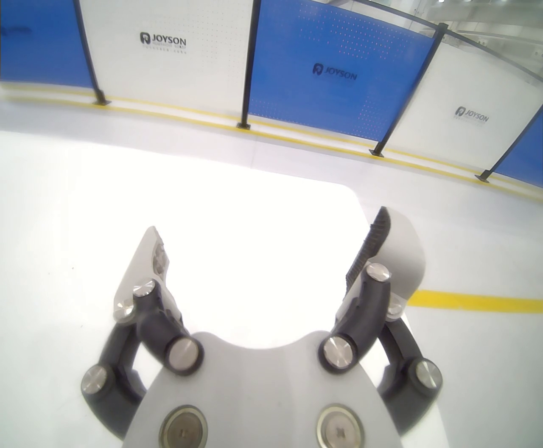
1. Given 0.71 m, is the surface at (129,127) nearer the camera than that?
A: No
B: Yes
A: No
2. Which one's nearer, the surface at (123,186) or the surface at (221,51)?
A: the surface at (123,186)
B: the surface at (221,51)
A: the surface at (123,186)
3. Tell me how far into the scene the surface at (342,75) sits, measured from the camera.
A: 2.6 m
B: 5.7 m
C: 3.9 m
D: 1.7 m
D: 1.7 m
